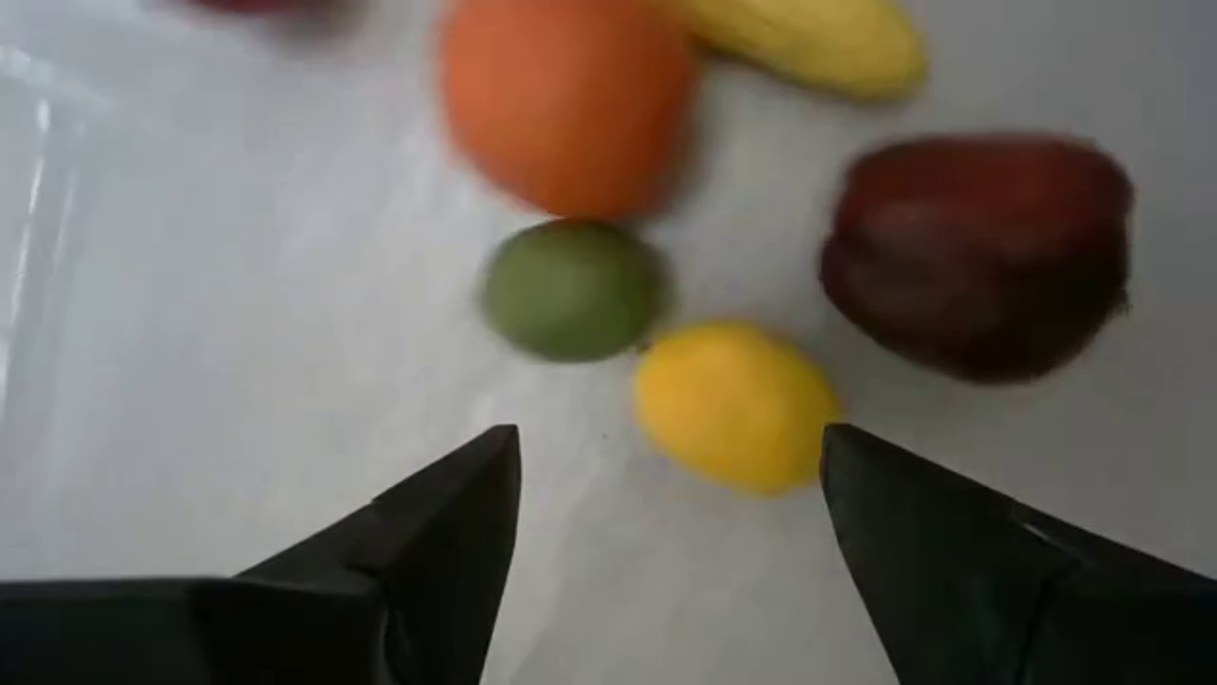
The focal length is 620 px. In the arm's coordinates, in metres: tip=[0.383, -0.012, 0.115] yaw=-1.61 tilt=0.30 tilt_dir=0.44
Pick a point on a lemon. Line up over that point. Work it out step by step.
Lemon: pixel (736, 410)
Where the gripper would land: (684, 397)
Gap right in the image ~ 0.015 m
Gap up in the image ~ -0.002 m
Image right, in the arm's axes = (cos(yaw), sin(yaw)) = (cos(-1.61), sin(-1.61)) = (-0.039, -0.999)
Image up, in the arm's axes = (-sin(yaw), cos(yaw)) = (0.999, -0.039)
Move = gap right * image right + gap up * image up = 0.015 * (-0.039, -0.999) + (-0.002) * (0.999, -0.039) = (-0.003, -0.015) m
Target = tip + move = (0.383, -0.012) + (-0.003, -0.015) = (0.380, -0.027) m
Length of the move = sqrt((-0.003)**2 + (-0.015)**2) = 0.015 m
Already lined up (within 0.02 m)? 0.015 < 0.02, so yes
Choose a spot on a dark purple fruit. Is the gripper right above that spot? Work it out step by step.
Dark purple fruit: pixel (974, 257)
Where the gripper would land: (684, 397)
Gap right in the image ~ 0.067 m
Gap up in the image ~ 0.038 m
Image right, in the arm's axes = (cos(yaw), sin(yaw)) = (cos(-1.61), sin(-1.61)) = (-0.039, -0.999)
Image up, in the arm's axes = (-sin(yaw), cos(yaw)) = (0.999, -0.039)
Move = gap right * image right + gap up * image up = 0.067 * (-0.039, -0.999) + 0.038 * (0.999, -0.039) = (0.035, -0.068) m
Target = tip + move = (0.383, -0.012) + (0.035, -0.068) = (0.418, -0.080) m
Length of the move = sqrt(0.035**2 + (-0.068)**2) = 0.076 m
Lined up (within 0.02 m)? 0.076 >= 0.02, so no
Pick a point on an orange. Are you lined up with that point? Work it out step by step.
Orange: pixel (567, 73)
Where the gripper would land: (684, 397)
Gap right in the image ~ -0.027 m
Gap up in the image ~ 0.082 m
Image right, in the arm's axes = (cos(yaw), sin(yaw)) = (cos(-1.61), sin(-1.61)) = (-0.039, -0.999)
Image up, in the arm's axes = (-sin(yaw), cos(yaw)) = (0.999, -0.039)
Move = gap right * image right + gap up * image up = -0.027 * (-0.039, -0.999) + 0.082 * (0.999, -0.039) = (0.083, 0.024) m
Target = tip + move = (0.383, -0.012) + (0.083, 0.024) = (0.466, 0.012) m
Length of the move = sqrt(0.083**2 + 0.024**2) = 0.086 m
Lined up (within 0.02 m)? 0.086 >= 0.02, so no
